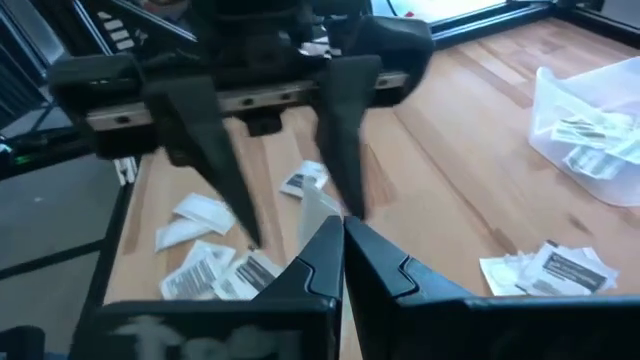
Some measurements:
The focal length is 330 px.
required jaw opening for the white packet at pixel (198, 208): 3.2 centimeters
the white packet at pixel (198, 208) distance to camera: 38.6 centimeters
